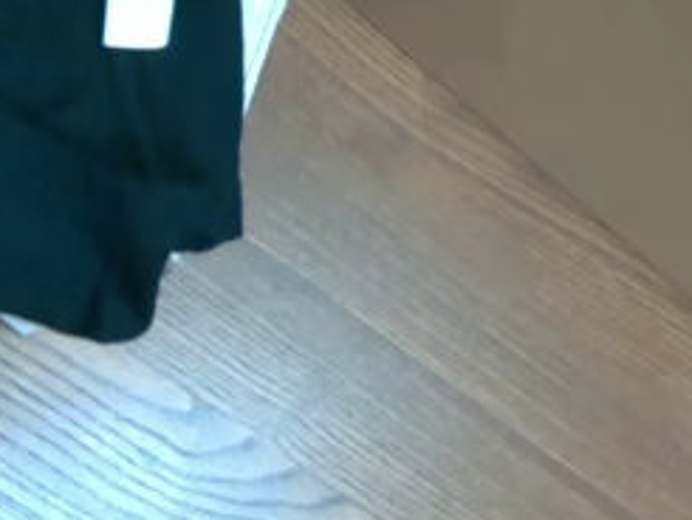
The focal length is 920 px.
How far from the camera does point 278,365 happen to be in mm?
511

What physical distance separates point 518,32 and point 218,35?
18.0 centimetres

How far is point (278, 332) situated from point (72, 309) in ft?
0.48

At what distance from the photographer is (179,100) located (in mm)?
406

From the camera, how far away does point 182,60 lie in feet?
1.33

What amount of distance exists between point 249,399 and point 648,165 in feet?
0.90

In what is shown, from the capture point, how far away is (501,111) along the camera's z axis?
1.909 ft

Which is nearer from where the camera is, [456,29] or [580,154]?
[456,29]

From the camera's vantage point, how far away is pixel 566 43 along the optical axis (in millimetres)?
492

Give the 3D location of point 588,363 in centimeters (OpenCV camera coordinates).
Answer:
(16.3, 6.8, 61.4)

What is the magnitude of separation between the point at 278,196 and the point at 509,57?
0.16 metres

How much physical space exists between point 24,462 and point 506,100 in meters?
0.34

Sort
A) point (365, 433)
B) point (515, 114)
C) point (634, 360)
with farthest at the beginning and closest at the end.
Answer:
point (634, 360) > point (515, 114) > point (365, 433)

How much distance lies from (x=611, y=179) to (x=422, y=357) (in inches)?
6.67

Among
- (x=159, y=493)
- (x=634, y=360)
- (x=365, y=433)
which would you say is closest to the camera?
(x=159, y=493)

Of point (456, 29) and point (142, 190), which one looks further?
point (456, 29)

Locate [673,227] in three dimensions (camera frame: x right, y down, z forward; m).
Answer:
(0.217, -0.022, 0.598)

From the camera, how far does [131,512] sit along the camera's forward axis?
464 millimetres

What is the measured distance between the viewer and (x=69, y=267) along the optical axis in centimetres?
38.3

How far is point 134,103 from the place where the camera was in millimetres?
396

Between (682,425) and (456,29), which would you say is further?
(682,425)

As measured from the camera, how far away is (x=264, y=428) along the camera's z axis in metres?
0.50

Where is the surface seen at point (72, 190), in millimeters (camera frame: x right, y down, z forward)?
(-113, -29, 386)
